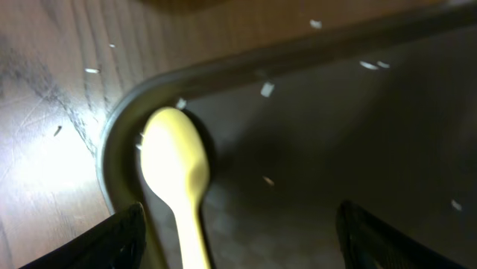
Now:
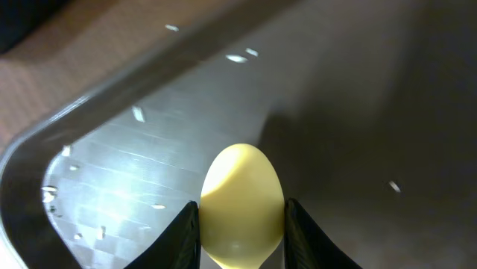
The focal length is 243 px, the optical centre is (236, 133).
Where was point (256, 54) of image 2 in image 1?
[379, 70]
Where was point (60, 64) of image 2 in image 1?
[197, 22]
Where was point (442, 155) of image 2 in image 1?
out of view
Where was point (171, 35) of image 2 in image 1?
[312, 30]
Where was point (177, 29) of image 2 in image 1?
[319, 26]
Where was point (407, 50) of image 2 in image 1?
out of view
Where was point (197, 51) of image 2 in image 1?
[331, 51]
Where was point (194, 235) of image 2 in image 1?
on the gripper
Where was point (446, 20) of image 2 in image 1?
out of view
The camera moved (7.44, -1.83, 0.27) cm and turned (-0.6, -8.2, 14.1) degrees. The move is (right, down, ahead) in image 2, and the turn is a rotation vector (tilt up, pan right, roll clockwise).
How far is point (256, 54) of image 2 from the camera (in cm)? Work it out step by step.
Match in image 1: (379, 70)
Lens distortion: small
Corrected for the turn = (379, 70) rotated by (0.6, 8.2, -14.1) degrees = (408, 20)
Shift in x = 408 - 256 = 152 px
Pixels from centre = 408 - 236 = 172 px
Depth = (focal length × move right - pixels from centre × move ahead) / shift = (243 × 7.44 - 172 × 0.27) / 152 = (1807.92 - 46.44) / 152 = 1761.48 / 152 = 11.6 cm
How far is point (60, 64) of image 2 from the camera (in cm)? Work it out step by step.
Match in image 1: (197, 22)
Lens distortion: small
Corrected for the turn = (197, 22) rotated by (0.6, 8.2, -14.1) degrees = (206, 30)
Shift in x = 206 - 60 = 146 px
Pixels from centre = 206 - 236 = -30 px
Depth = (focal length × move right - pixels from centre × move ahead) / shift = (243 × 7.44 - (-30) × 0.27) / 146 = (1807.92 - (-8.1)) / 146 = 1816.02 / 146 = 12.4 cm
